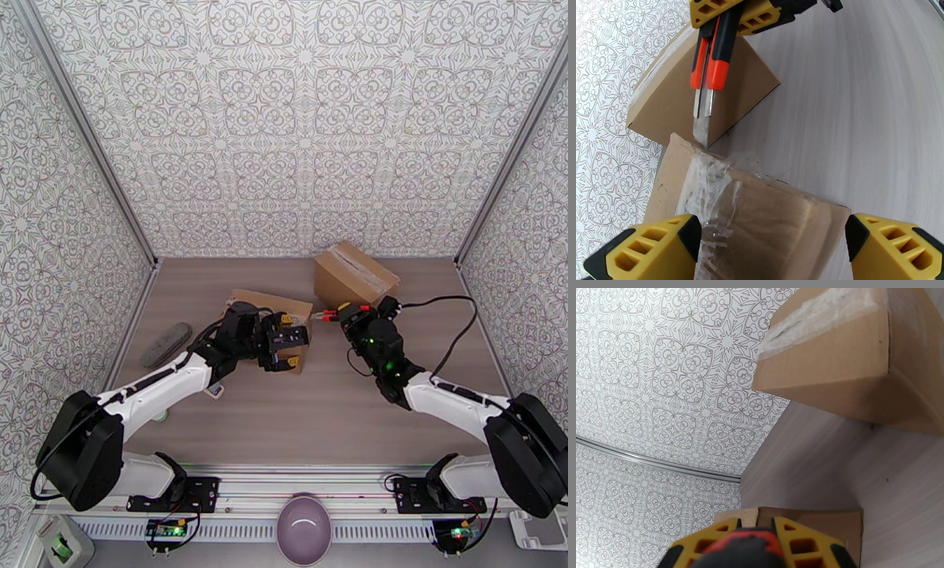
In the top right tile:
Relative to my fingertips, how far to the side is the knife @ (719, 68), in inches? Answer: Measured sideways from the fingers, the position of the knife @ (719, 68) is 1.4 in to the left.
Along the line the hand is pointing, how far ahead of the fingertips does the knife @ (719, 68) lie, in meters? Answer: The fingertips would draw level with the knife @ (719, 68) after a forward move of 0.066 m.
